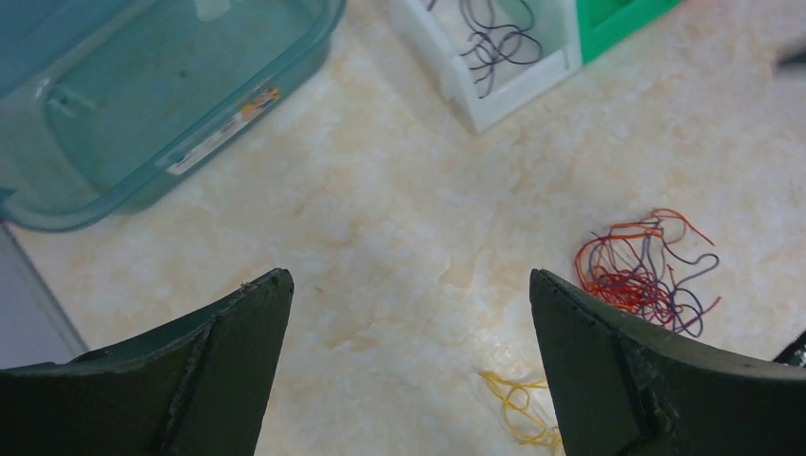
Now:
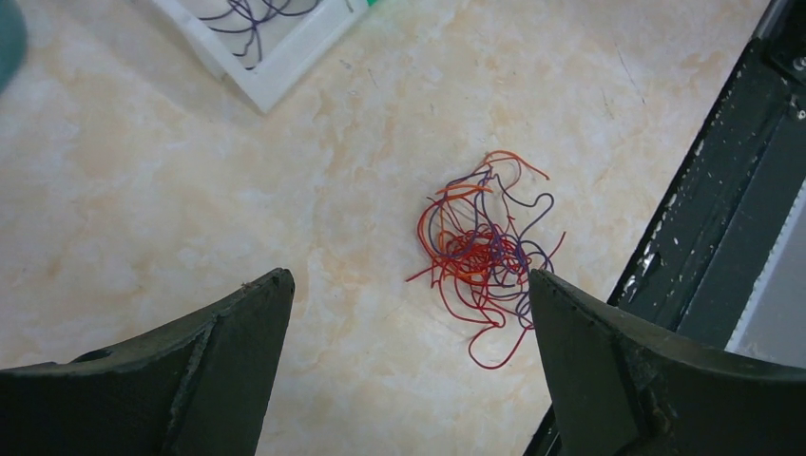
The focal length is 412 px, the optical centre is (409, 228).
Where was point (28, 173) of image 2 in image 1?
[303, 140]
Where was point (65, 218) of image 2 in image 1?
[315, 177]
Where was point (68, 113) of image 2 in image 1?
[338, 105]
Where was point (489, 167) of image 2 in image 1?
[657, 220]
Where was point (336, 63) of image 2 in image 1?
[540, 106]
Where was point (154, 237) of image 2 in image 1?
[369, 207]
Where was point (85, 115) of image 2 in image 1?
[348, 108]
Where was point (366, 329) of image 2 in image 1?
[509, 328]
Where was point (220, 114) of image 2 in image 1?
[440, 127]
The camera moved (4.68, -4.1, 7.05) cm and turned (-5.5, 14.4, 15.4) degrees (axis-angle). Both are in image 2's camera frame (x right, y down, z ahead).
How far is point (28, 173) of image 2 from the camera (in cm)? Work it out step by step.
In image 1: (303, 140)
Lens distortion: small
With the camera's turn undone = (303, 140) rotated by (5.5, -14.4, -15.4) degrees = (150, 137)
Shift in x = 150 - 28 = 122 px
Pixels from centre = 150 - 409 = -259 px
Depth = (focal length · move right - pixels from centre · move ahead) / shift = (412 · 4.68 - (-259) · 7.05) / 122 = (1928.16 - (-1825.95)) / 122 = 3754.11 / 122 = 30.8 cm
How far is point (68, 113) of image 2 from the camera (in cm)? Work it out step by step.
In image 1: (338, 105)
Lens distortion: small
With the camera's turn undone = (338, 105) rotated by (5.5, -14.4, -15.4) degrees = (180, 89)
Shift in x = 180 - 68 = 112 px
Pixels from centre = 180 - 409 = -229 px
Depth = (focal length · move right - pixels from centre · move ahead) / shift = (412 · 4.68 - (-229) · 7.05) / 112 = (1928.16 - (-1614.45)) / 112 = 3542.61 / 112 = 31.6 cm
